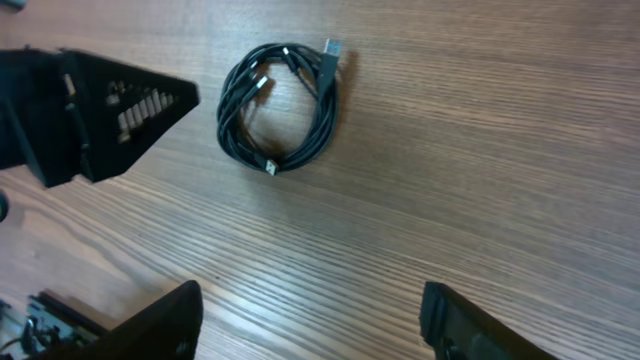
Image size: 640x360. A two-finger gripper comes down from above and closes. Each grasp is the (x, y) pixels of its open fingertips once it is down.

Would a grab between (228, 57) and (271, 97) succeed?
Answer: Yes

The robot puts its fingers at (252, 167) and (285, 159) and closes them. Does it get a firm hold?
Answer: No

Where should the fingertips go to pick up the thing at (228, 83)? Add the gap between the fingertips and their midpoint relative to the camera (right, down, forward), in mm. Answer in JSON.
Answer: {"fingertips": [[269, 102], [277, 32]], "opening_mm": 68, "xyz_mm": [-43, -110, 321]}

